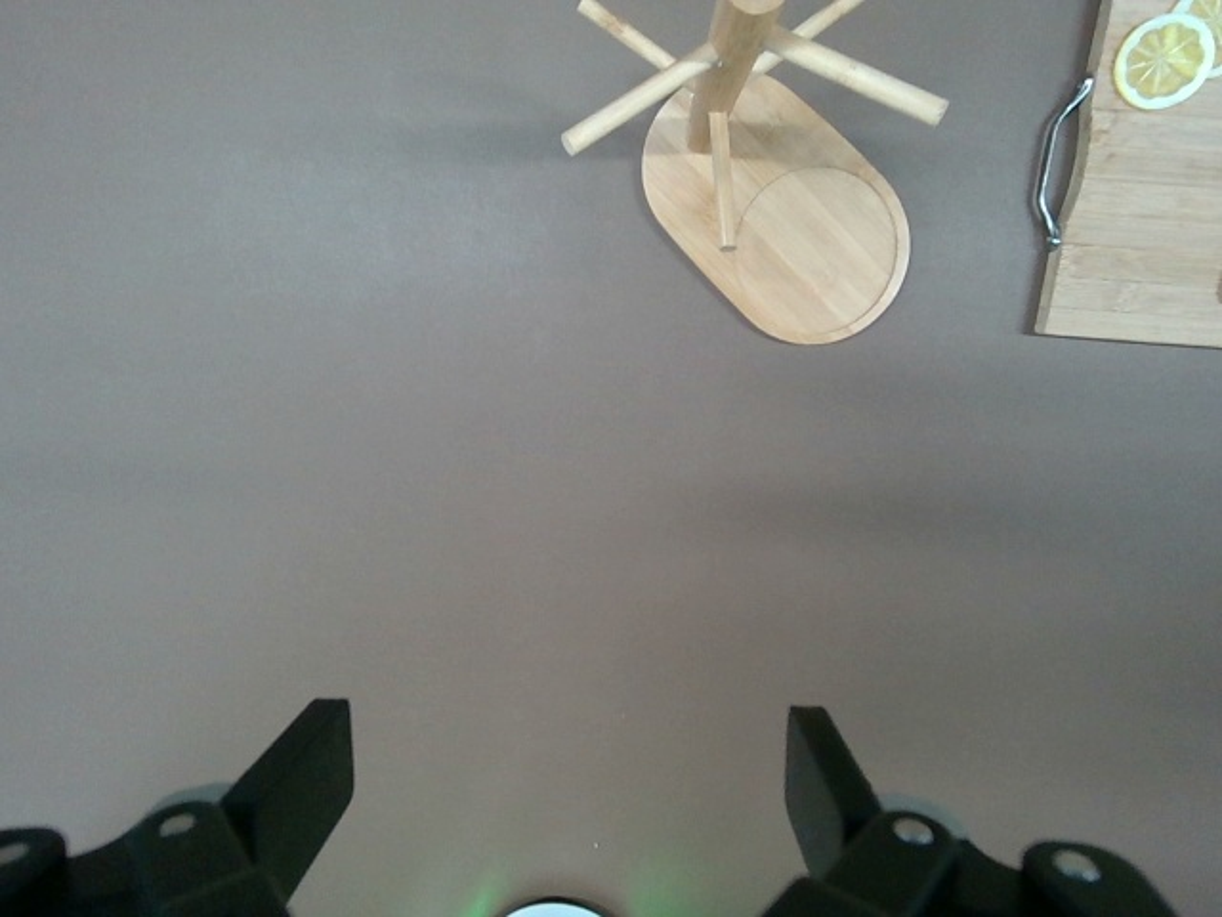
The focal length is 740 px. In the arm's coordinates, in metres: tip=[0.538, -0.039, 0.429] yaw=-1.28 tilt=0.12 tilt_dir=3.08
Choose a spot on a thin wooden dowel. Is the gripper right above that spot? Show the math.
Thin wooden dowel: at (816, 58)
Where the gripper would land: (626, 436)
Gap right in the picture ≈ 0.085 m
Gap up in the picture ≈ 0.192 m
Picture right, in the arm's axes = (cos(yaw), sin(yaw)) = (cos(-1.28), sin(-1.28)) = (0.287, -0.958)
Picture up, in the arm's axes = (-sin(yaw), cos(yaw)) = (0.958, 0.287)
Move = gap right × picture right + gap up × picture up = 0.085 × (0.287, -0.958) + 0.192 × (0.958, 0.287) = (0.208, -0.026) m
Target = tip + move = (0.538, -0.039) + (0.208, -0.026) = (0.746, -0.065) m
Length of the move = √(0.208² + (-0.026)²) = 0.210 m
Lined up (within 0.02 m)? 0.210 ≥ 0.02, so no
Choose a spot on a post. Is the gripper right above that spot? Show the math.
Post: at (736, 58)
Where the gripper would land: (626, 436)
Gap right in the picture ≈ 0.056 m
Gap up in the picture ≈ 0.199 m
Picture right, in the arm's axes = (cos(yaw), sin(yaw)) = (cos(-1.28), sin(-1.28)) = (0.287, -0.958)
Picture up, in the arm's axes = (-sin(yaw), cos(yaw)) = (0.958, 0.287)
Move = gap right × picture right + gap up × picture up = 0.056 × (0.287, -0.958) + 0.199 × (0.958, 0.287) = (0.207, 0.003) m
Target = tip + move = (0.538, -0.039) + (0.207, 0.003) = (0.745, -0.036) m
Length of the move = √(0.207² + 0.003²) = 0.207 m
Lined up (within 0.02 m)? 0.207 ≥ 0.02, so no
